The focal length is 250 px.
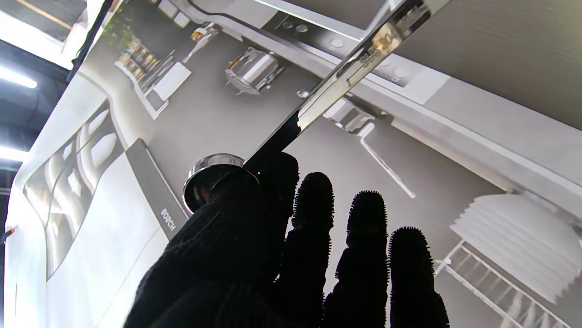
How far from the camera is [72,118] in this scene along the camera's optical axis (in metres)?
0.804

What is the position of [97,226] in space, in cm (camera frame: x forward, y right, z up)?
(56.3, -42.7, -11.9)

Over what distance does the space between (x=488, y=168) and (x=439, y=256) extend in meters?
0.118

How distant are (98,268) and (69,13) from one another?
2.884m

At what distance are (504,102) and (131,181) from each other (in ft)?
2.121

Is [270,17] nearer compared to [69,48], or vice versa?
[270,17]

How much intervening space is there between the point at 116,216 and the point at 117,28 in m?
0.642

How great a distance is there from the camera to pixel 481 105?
0.312m

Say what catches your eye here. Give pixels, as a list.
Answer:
- steel utensil (336,82)

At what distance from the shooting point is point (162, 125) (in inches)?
21.91

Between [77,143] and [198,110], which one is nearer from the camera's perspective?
[198,110]

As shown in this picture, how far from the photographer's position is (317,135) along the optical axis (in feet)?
1.294

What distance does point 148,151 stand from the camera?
0.537m

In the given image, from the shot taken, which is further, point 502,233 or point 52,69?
point 52,69

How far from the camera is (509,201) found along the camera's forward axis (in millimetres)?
267

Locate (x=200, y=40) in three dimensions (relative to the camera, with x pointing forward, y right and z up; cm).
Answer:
(63.7, -21.5, 34.1)

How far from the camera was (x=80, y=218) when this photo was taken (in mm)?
614

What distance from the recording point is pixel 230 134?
0.464 m
